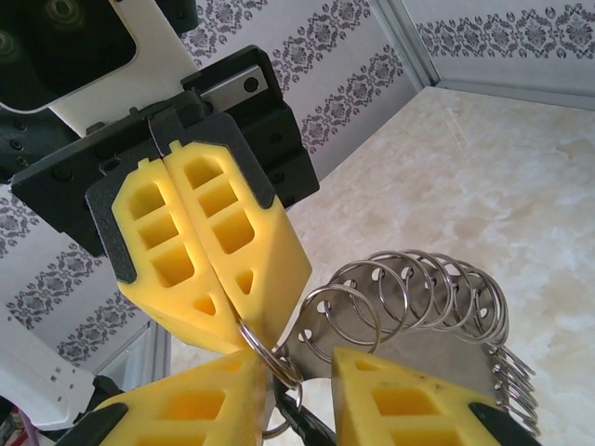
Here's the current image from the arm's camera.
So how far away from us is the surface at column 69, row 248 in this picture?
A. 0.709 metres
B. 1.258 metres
A
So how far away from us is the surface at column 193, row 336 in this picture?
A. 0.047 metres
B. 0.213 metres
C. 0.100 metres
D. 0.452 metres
C
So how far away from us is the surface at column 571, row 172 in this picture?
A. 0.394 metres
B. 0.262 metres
A
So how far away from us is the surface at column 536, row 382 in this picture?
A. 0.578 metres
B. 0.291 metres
B
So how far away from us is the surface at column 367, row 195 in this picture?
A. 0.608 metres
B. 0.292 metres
A
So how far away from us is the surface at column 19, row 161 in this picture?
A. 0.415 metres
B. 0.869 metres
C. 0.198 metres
C
